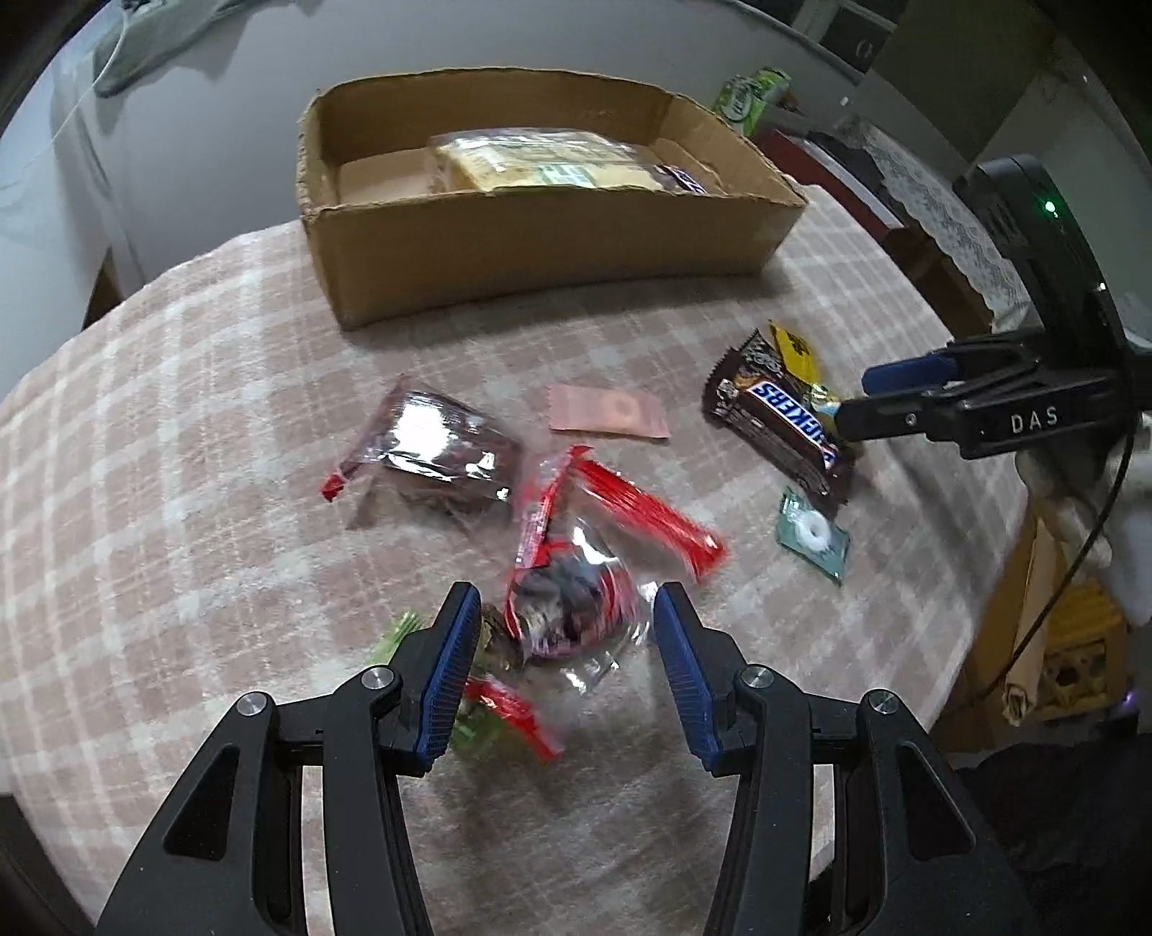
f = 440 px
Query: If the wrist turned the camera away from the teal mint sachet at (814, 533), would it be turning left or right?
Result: left
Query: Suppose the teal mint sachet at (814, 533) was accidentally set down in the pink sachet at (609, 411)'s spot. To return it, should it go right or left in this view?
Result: right
